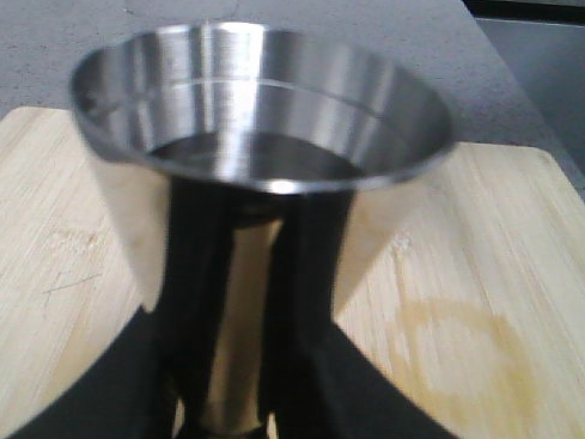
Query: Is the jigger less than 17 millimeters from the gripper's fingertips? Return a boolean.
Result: false
